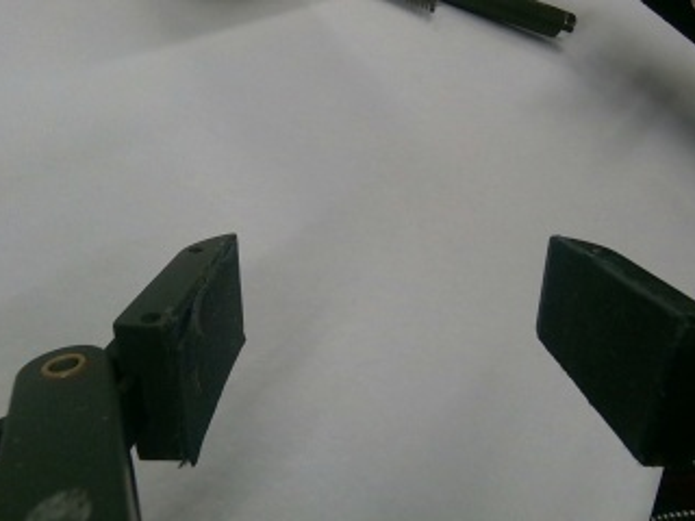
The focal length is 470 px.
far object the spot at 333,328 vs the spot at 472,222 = spot at 472,222
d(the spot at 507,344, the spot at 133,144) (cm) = 17
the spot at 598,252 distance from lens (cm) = 9
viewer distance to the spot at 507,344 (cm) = 20
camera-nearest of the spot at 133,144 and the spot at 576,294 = spot at 576,294
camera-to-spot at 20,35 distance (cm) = 18
